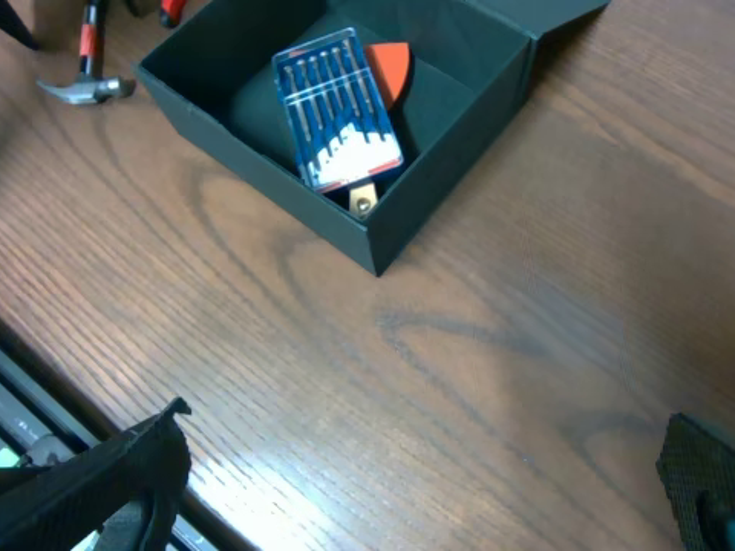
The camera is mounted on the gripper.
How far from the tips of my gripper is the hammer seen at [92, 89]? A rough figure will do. 17in from the fingertips.
